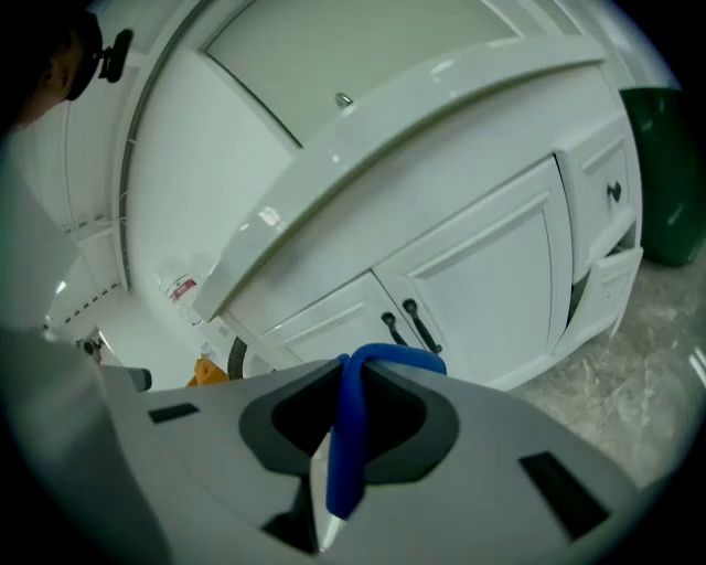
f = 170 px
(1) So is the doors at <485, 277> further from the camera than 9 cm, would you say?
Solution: yep
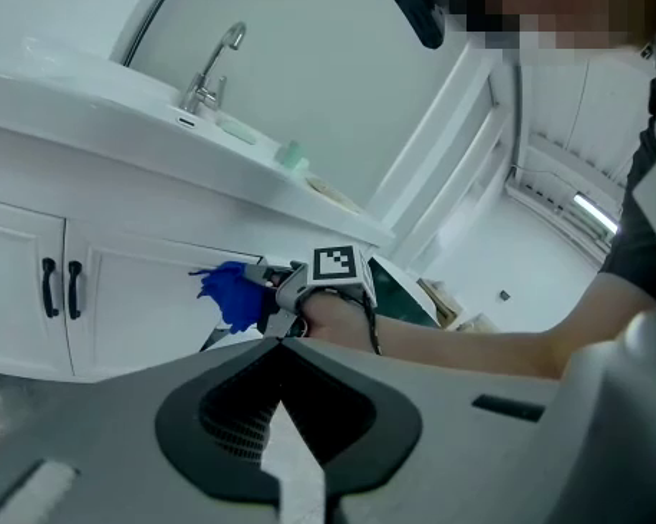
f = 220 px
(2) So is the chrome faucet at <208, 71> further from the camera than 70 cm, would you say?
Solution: nope
